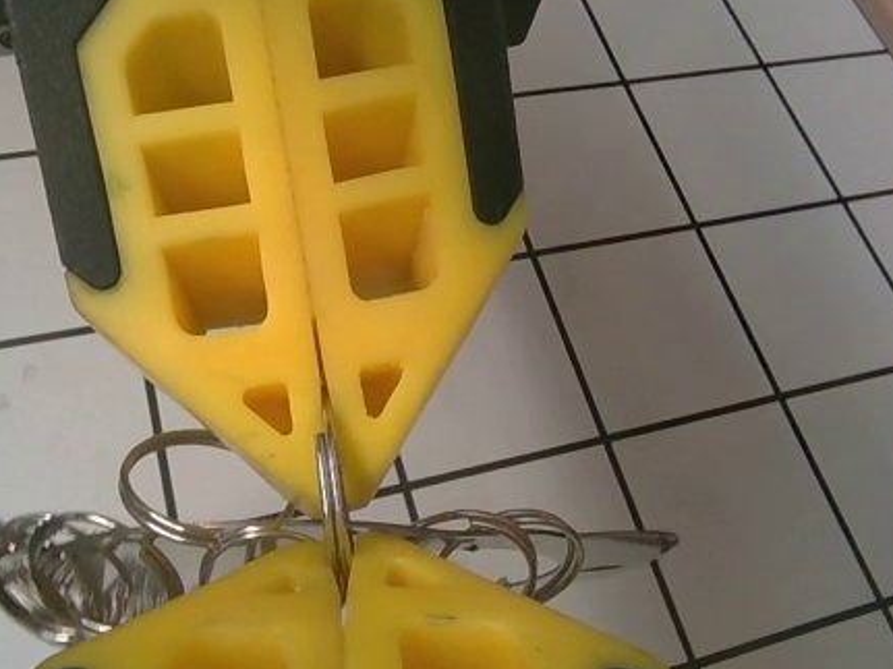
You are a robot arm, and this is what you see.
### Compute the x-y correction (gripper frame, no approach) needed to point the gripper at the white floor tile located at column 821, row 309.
26.0 cm right, then 13.2 cm down

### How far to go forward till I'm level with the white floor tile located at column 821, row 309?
31.4 cm

